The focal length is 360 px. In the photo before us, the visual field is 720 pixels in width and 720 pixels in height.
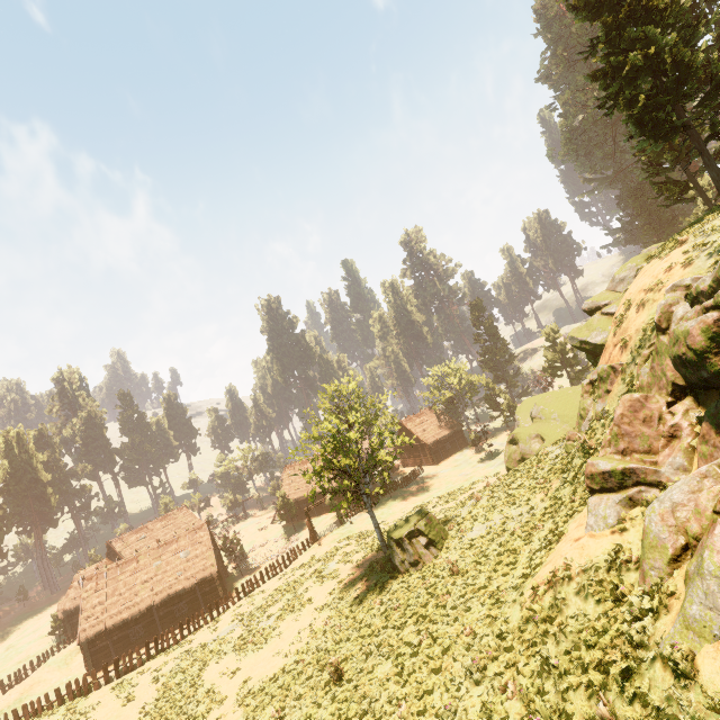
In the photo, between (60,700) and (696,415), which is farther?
(60,700)

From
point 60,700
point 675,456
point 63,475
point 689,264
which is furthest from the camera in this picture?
point 63,475

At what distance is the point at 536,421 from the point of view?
2997cm

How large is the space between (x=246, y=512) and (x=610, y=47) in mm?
85920

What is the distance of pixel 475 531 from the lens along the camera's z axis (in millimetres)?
19953

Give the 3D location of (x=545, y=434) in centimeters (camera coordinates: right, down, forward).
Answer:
(1408, 569, 2739)

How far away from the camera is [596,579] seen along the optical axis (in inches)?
375

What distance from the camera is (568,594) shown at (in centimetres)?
1003

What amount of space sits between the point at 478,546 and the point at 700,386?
12.2 meters

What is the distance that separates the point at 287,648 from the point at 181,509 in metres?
49.7

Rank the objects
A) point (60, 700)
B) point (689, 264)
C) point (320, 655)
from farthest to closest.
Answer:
1. point (60, 700)
2. point (320, 655)
3. point (689, 264)

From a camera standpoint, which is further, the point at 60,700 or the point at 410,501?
the point at 410,501

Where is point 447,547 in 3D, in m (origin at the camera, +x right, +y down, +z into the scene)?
(4.93, 10.60, 20.38)

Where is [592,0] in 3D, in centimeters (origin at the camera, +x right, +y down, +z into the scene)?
(1100, -1702, 1705)

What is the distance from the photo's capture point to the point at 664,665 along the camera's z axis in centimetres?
607

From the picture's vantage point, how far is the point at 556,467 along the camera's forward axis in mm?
19281

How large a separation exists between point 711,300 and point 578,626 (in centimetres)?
856

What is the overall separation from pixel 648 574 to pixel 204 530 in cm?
4390

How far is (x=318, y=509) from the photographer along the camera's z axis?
52875 millimetres

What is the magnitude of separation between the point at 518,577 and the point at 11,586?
102390 mm

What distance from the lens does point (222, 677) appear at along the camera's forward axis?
2125 cm

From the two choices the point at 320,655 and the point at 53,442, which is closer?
the point at 320,655

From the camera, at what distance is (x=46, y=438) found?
7844 cm
